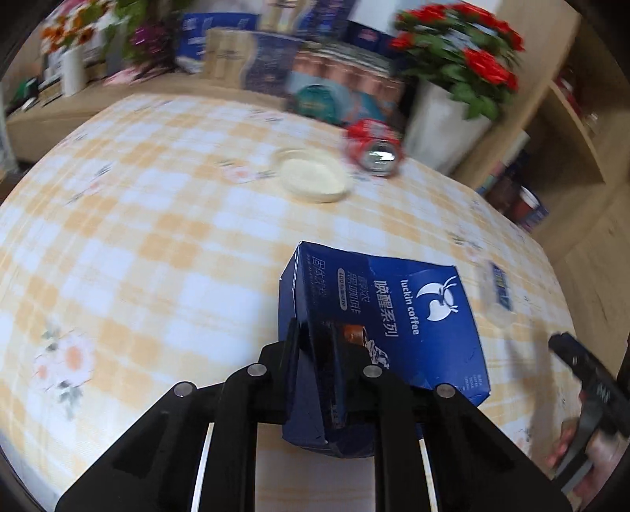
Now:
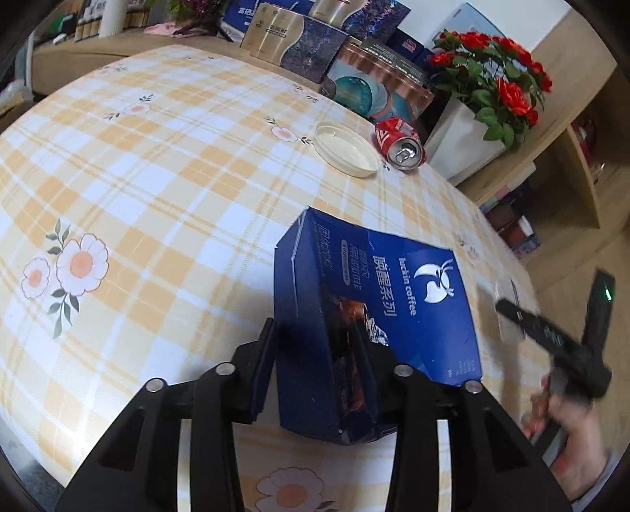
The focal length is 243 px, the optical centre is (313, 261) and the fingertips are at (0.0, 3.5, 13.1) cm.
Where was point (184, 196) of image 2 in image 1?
[143, 277]
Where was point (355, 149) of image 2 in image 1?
[321, 168]
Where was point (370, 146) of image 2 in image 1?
[337, 161]
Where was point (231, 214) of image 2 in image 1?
[188, 286]
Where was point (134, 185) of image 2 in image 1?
[101, 273]
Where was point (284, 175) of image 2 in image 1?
[239, 225]
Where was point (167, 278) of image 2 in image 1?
[143, 363]
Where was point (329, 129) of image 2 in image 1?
[289, 154]
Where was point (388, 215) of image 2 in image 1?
[364, 237]
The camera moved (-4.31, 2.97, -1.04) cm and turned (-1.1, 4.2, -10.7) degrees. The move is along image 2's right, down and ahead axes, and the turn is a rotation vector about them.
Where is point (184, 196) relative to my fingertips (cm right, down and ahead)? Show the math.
In image 1: (143, 277)
Lens distortion: too large to triangulate
Depth: about 14.4 cm
Right of the camera: about -8.8 cm
Down from the camera: about -4.4 cm
Offset = (right, down, depth) - fingertips = (-8.8, -4.4, 14.4) - (0.0, 3.5, 13.1) = (-8.8, -7.9, 1.3) cm
Between the fingers? no
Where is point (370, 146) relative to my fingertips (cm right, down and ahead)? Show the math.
In image 1: (337, 161)
Lens distortion: too large to triangulate
Depth: about 28.6 cm
Right of the camera: about 7.4 cm
Down from the camera: about -15.0 cm
Offset = (right, down, depth) - fingertips = (7.4, -15.0, 28.6) - (0.0, 3.5, 13.1) = (7.4, -18.5, 15.5) cm
Between the fingers? no
